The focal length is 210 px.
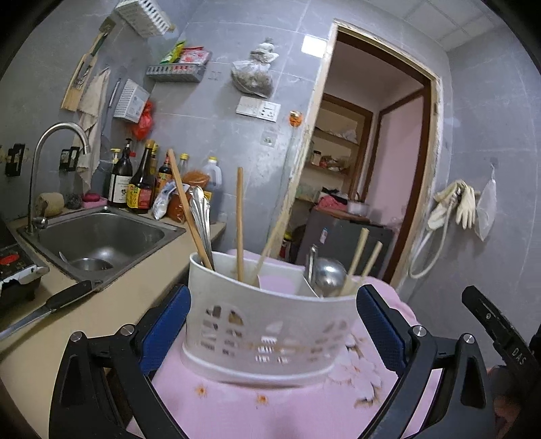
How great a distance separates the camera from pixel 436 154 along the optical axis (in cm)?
81.7

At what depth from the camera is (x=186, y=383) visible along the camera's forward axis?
15.7cm

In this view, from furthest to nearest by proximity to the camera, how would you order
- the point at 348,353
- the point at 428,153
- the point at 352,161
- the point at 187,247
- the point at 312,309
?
the point at 352,161
the point at 428,153
the point at 187,247
the point at 348,353
the point at 312,309

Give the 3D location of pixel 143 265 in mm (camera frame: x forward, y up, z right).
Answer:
(345, -73, -250)

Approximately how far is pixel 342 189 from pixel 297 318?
2.225 metres

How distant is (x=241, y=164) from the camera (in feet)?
2.666

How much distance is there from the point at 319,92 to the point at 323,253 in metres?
0.952

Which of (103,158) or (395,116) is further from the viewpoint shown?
(395,116)

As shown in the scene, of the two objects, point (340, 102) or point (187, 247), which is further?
point (340, 102)

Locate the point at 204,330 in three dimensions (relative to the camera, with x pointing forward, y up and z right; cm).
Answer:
(16.9, -9.5, -6.3)

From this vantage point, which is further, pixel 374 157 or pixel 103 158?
pixel 374 157

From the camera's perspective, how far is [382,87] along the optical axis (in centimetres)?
158.1

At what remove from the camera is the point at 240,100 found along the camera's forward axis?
0.746 m

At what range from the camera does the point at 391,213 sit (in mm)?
1417

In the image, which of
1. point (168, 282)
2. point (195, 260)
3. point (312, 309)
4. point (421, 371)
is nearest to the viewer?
point (421, 371)

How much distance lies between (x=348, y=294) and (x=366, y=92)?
2462 millimetres

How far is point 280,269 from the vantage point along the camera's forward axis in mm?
234

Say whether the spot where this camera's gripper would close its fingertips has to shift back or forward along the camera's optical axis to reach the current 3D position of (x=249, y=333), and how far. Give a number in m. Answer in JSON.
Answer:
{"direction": "forward", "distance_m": 0.034}

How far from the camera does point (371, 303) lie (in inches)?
3.50

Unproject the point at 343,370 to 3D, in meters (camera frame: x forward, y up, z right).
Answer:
(0.223, -0.195, 0.099)

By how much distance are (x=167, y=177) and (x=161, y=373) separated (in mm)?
752

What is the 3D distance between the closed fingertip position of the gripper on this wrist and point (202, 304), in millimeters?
76

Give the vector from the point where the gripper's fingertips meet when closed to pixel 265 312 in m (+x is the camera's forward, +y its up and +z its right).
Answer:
(0.030, -0.035, -0.005)

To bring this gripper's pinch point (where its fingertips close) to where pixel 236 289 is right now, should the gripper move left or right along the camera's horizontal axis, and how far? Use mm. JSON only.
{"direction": "left", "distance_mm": 28}

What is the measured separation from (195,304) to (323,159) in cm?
217.6

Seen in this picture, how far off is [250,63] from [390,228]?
134.4 cm

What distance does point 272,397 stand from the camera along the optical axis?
168mm
